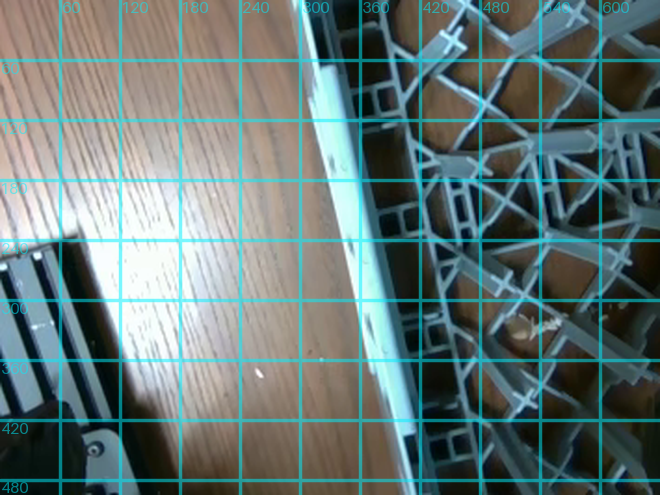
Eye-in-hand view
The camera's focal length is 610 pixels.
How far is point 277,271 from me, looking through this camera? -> Somewhere near 35.5 centimeters.
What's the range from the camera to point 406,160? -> That's 33.3 centimeters.
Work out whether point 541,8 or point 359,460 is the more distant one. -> Point 359,460, I'd say.
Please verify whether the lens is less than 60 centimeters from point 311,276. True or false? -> True
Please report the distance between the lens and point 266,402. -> 36.7 centimeters from the camera.
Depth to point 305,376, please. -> Looks like 36.4 centimeters.
